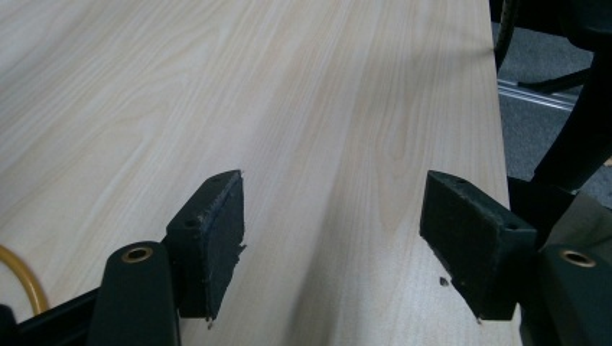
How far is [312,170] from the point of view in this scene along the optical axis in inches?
7.67

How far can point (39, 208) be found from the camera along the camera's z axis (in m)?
0.17

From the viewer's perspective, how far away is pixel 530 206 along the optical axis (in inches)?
11.93

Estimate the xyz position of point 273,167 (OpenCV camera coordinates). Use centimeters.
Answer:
(-2.0, -0.3, 19.4)

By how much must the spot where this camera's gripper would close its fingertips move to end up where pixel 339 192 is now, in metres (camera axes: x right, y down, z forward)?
(0.011, 0.004, 0.074)

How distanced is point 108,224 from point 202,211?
12.3 cm

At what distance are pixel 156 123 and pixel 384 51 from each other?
19.0 cm

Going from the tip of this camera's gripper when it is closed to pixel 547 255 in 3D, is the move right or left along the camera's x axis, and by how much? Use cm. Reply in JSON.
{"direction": "right", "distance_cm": 4.0}

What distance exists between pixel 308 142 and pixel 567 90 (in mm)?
1550

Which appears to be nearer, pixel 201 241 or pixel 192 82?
pixel 201 241

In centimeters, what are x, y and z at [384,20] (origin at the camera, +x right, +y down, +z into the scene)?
(7.3, -14.3, 29.2)

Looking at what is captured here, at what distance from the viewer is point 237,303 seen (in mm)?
150

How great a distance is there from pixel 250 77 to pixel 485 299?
0.21 metres

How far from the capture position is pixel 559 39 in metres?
1.48

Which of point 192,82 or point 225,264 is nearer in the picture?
point 225,264

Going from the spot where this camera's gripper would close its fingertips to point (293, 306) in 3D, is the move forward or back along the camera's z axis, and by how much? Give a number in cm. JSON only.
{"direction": "forward", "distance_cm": 3.7}

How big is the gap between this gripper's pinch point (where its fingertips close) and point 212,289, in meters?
0.06

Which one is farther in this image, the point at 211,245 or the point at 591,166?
the point at 591,166

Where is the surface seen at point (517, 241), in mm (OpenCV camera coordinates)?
(46, 15, 67)

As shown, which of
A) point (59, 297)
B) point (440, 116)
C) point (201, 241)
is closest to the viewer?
point (201, 241)

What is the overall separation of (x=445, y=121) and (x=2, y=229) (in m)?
0.28

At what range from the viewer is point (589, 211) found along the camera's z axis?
25.9 cm

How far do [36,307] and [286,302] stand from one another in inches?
4.46

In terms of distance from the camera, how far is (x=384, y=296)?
0.16 meters

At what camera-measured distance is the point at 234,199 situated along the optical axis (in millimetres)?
94

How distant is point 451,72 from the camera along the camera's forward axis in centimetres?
25.7

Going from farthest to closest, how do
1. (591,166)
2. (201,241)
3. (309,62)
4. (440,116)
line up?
1. (591,166)
2. (309,62)
3. (440,116)
4. (201,241)
